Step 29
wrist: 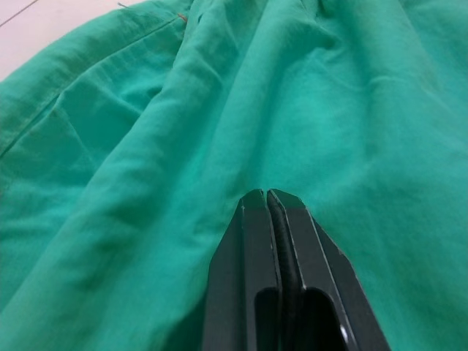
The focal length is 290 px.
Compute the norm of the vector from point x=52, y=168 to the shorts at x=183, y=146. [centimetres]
4.6
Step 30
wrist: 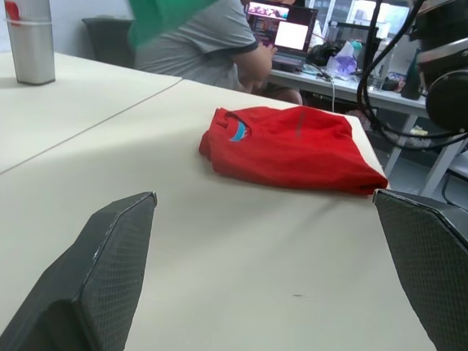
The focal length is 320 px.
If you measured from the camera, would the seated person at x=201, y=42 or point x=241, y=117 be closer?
point x=241, y=117
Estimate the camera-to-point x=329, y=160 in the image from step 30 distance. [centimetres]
37.5
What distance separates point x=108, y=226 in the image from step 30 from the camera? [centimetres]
7.0
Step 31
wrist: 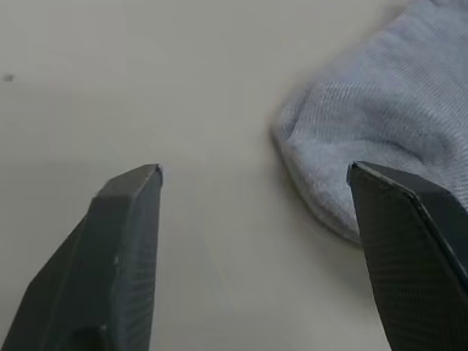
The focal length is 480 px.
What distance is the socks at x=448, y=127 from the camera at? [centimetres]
14.8
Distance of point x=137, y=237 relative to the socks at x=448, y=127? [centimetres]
11.2
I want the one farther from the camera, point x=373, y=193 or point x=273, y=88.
point x=273, y=88
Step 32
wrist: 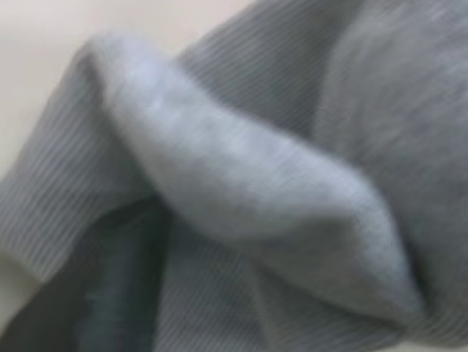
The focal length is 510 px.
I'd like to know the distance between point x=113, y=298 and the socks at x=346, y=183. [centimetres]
3.4
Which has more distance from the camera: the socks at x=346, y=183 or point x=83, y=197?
point x=83, y=197
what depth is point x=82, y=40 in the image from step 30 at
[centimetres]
86.8
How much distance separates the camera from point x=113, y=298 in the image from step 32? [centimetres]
6.7
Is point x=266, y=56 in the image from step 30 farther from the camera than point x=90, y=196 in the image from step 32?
yes
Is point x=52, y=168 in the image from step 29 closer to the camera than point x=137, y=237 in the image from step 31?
no
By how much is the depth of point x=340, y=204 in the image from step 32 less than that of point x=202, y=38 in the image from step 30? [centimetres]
86.2
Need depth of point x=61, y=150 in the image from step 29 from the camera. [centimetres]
10.2
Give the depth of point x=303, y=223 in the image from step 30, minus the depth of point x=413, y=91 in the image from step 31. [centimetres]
12.5
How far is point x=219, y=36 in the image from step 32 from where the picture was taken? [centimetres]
9.8
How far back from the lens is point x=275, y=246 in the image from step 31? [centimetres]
13.0
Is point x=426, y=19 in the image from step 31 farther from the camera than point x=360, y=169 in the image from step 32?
yes
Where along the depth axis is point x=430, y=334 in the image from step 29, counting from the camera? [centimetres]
6.8
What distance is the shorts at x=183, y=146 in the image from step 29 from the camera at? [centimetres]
10.3
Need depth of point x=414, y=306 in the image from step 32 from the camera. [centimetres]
7.2
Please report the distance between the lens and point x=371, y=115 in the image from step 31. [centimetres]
14.6
